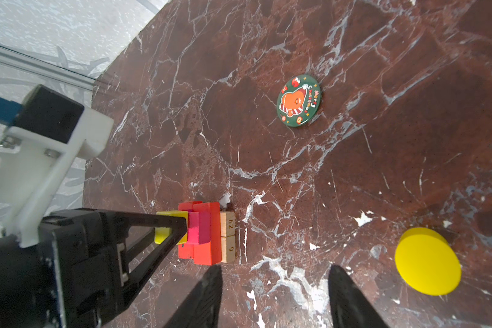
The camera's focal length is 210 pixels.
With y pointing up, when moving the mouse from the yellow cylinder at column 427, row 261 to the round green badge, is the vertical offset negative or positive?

positive

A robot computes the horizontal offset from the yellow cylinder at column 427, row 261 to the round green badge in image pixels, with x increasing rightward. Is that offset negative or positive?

negative

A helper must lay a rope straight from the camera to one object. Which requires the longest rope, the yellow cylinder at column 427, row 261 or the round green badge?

the round green badge

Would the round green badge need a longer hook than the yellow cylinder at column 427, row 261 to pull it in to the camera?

yes

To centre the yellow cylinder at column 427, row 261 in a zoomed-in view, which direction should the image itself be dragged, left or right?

left

